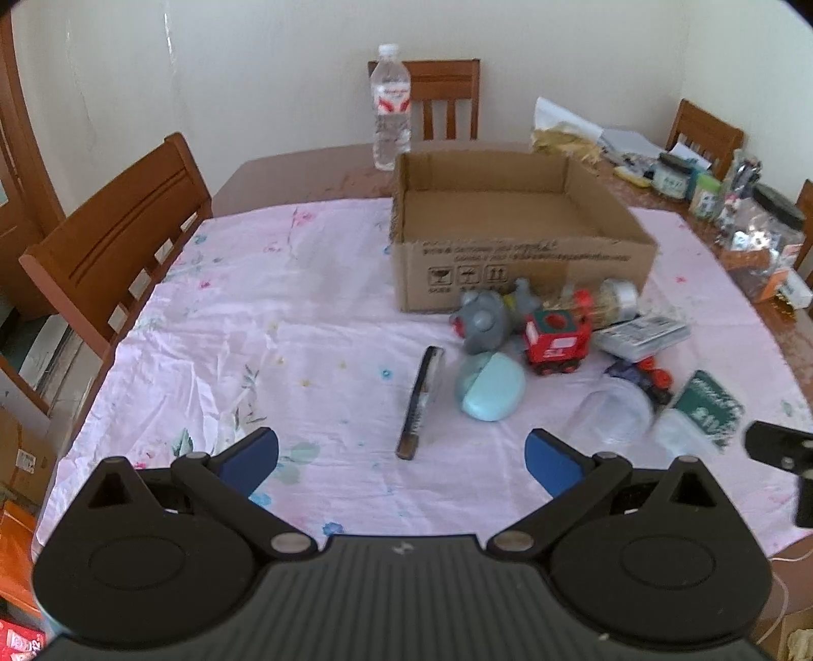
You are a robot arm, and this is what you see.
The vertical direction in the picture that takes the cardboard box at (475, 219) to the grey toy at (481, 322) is down.
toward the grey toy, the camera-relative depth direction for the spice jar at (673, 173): closer
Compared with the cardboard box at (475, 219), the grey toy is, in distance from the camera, closer.
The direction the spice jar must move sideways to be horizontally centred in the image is left.
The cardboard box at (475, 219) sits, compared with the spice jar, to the left in the photo.
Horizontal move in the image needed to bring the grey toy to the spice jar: right.
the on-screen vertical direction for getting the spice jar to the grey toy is down
